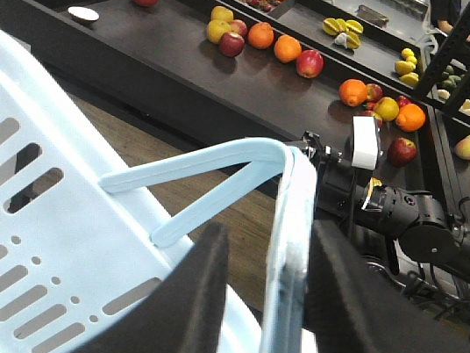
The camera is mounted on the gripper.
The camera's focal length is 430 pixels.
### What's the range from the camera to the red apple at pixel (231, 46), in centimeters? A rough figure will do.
about 105 centimeters

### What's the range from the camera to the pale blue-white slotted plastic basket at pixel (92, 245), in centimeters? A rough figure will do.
about 25 centimeters

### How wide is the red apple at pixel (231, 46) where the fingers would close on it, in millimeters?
about 55 millimeters

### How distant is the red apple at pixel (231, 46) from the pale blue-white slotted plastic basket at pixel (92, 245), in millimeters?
about 856 millimeters

